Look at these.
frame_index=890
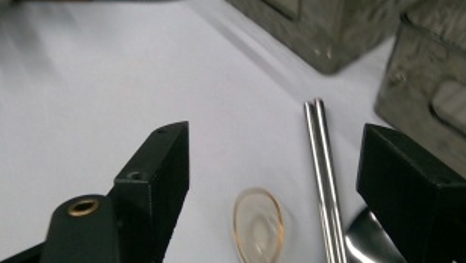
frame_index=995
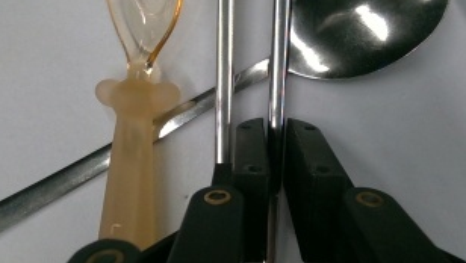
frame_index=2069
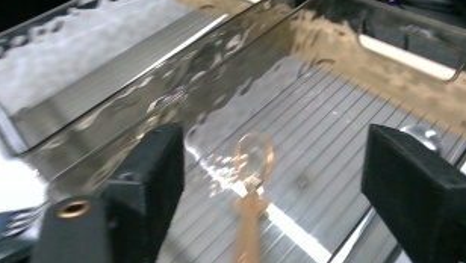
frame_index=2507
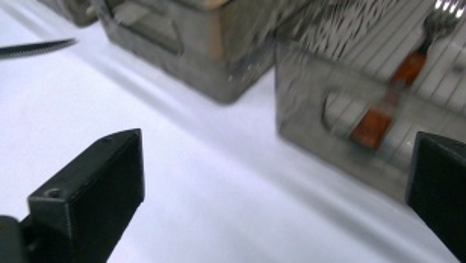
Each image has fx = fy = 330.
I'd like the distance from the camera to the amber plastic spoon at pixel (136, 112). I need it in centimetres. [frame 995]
10.2 cm

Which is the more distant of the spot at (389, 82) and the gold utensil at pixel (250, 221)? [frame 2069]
the spot at (389, 82)

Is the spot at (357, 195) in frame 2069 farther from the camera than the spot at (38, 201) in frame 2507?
yes

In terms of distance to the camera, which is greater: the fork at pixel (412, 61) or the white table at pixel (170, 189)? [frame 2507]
the fork

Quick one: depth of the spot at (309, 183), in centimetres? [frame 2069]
24.3 cm

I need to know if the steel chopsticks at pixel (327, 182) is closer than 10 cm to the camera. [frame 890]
no

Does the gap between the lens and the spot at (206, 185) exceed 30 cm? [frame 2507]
no

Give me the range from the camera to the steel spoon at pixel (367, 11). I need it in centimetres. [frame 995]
9.4 cm

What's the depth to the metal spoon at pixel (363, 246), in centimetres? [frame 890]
16.9 cm

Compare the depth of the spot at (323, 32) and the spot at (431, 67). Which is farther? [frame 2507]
the spot at (431, 67)

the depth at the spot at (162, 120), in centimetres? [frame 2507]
23.3 cm

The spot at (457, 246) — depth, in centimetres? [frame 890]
7.0 cm

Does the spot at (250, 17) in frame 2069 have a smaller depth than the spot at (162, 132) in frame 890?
no

